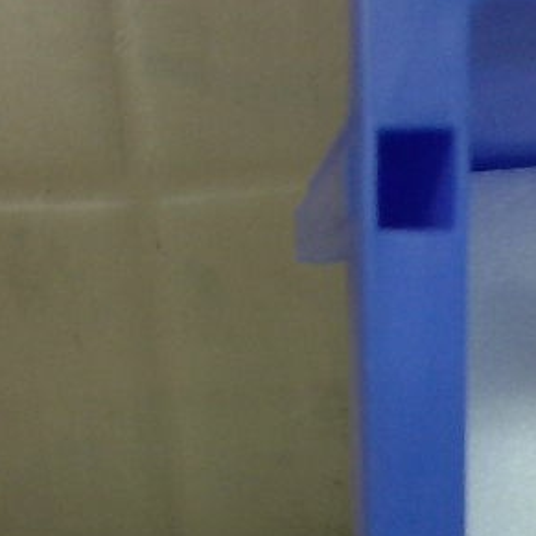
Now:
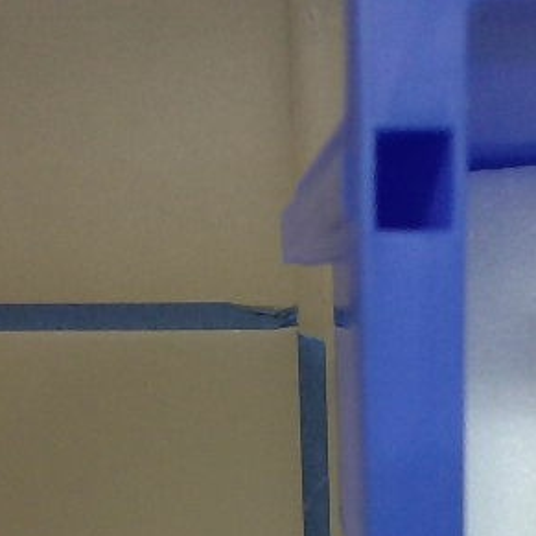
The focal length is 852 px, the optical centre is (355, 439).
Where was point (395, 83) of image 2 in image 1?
moved
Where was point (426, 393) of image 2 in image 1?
moved
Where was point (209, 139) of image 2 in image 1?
out of view
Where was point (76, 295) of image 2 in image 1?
out of view
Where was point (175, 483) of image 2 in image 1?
out of view
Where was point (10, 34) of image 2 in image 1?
out of view
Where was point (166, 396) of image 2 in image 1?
out of view
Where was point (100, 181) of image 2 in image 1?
out of view
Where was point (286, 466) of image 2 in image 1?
out of view
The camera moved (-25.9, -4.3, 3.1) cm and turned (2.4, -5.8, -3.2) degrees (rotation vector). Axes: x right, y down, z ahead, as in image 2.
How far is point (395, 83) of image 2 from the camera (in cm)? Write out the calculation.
Same point in image 1: it moved, so can't triangulate
Estimated depth ≈ 9.1 cm
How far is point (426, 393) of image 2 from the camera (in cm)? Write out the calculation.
Same point in image 1: it moved, so can't triangulate
Estimated depth ≈ 9.6 cm
